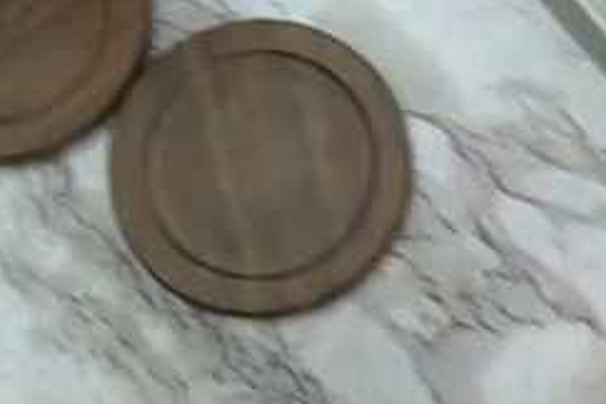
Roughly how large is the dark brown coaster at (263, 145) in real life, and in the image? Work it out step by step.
True size ~ 8.8 cm
Edge pixels: (110, 168), (410, 168)
Size in the image = 410 - 110 = 300 px
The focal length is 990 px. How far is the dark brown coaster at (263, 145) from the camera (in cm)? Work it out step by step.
Depth = focal length * true size / size in the image = 990 * 8.8 / 300 = 29.0 cm
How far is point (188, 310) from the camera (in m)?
0.29
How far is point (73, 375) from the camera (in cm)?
28.9
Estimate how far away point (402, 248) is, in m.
0.29
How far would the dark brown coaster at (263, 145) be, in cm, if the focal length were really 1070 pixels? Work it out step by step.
Depth = focal length * true size / size in the image = 1070 * 8.8 / 300 = 31.4 cm
